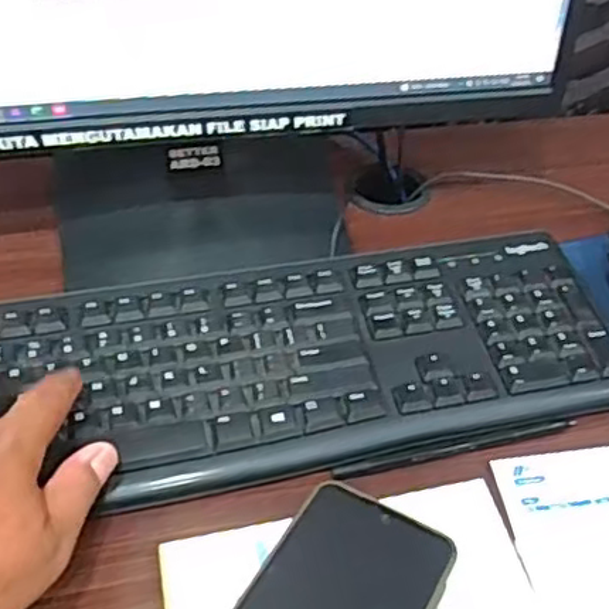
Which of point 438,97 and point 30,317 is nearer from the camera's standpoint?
point 30,317

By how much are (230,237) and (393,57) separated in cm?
16.7

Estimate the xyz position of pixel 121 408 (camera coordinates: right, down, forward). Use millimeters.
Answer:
(-96, 57, 429)

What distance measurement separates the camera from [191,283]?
0.50 meters

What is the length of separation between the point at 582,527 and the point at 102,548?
240 millimetres

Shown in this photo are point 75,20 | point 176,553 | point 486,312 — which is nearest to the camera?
point 176,553

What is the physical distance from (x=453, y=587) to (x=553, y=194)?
0.34 m

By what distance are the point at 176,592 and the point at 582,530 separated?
0.20 m

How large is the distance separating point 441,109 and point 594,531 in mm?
300

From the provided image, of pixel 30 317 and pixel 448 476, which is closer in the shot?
pixel 448 476

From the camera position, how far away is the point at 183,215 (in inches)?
22.37

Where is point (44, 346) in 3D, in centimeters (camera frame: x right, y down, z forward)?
(-14.5, 2.6, 46.2)

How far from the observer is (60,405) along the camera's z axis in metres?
0.38

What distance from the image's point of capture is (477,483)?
0.41m

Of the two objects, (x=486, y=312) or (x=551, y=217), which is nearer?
(x=486, y=312)

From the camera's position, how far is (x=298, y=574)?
35.6 centimetres

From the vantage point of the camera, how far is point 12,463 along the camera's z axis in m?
0.34

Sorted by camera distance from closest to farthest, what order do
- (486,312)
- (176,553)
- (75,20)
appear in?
(176,553) → (486,312) → (75,20)

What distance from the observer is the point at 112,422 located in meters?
0.42

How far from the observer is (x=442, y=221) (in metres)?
0.60

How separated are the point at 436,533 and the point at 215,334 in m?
0.18

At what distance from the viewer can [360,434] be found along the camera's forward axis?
16.54 inches

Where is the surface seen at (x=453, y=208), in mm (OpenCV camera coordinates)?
(114, -70, 602)
